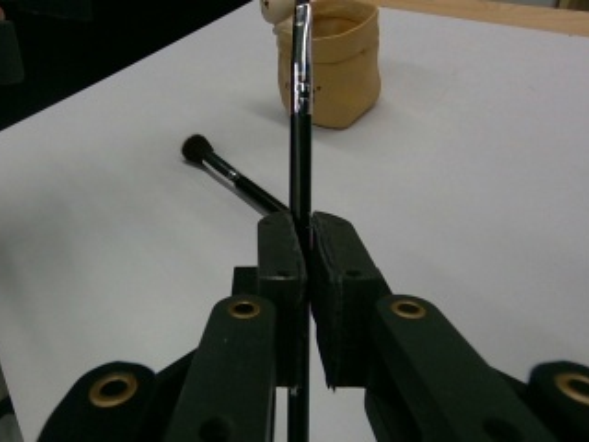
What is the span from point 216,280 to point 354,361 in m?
0.178

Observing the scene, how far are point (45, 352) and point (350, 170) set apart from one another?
23.2 centimetres

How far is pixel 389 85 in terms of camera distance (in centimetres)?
36.2

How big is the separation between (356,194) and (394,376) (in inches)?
8.63

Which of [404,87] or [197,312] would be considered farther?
[404,87]

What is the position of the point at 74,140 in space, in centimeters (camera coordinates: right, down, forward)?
(-22.8, -8.3, 39.8)

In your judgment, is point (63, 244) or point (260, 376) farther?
point (63, 244)

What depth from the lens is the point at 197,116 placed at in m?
0.384

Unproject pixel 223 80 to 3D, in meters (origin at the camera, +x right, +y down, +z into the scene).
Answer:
(-0.077, -0.153, 0.429)

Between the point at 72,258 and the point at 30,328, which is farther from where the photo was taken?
the point at 72,258

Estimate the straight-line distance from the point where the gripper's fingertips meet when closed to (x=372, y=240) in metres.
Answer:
0.142

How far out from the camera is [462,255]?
0.755ft

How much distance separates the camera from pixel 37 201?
33.5 cm

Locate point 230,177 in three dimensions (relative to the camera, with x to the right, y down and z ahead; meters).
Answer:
(-0.048, -0.032, 0.296)

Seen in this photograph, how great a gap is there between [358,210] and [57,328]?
204mm

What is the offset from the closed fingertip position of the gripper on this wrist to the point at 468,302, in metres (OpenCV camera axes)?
(0.087, 0.035, 0.097)

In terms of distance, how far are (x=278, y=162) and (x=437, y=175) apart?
4.55 inches

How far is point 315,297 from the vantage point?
89mm

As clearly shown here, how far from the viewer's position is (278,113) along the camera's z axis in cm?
36.3

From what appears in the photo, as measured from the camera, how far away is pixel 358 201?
27.1cm

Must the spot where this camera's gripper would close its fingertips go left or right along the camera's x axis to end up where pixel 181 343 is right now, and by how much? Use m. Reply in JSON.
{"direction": "left", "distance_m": 0.064}

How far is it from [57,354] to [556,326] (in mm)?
266

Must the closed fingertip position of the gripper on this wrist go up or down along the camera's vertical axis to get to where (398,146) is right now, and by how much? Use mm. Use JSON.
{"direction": "up", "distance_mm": 62}

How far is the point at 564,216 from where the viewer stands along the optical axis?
0.777ft

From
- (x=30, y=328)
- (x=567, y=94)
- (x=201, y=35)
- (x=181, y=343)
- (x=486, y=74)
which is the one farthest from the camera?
(x=201, y=35)

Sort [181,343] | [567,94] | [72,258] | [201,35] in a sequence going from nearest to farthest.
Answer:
[181,343]
[72,258]
[567,94]
[201,35]

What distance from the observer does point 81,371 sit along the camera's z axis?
0.710 feet
